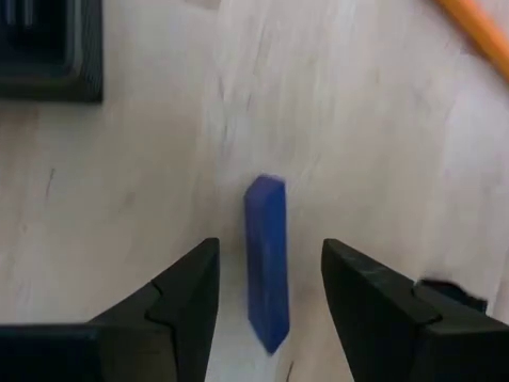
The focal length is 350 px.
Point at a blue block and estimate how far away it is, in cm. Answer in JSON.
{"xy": [266, 259], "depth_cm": 10.2}
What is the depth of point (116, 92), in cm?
10.0
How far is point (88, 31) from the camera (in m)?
0.075
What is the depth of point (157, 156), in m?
0.104
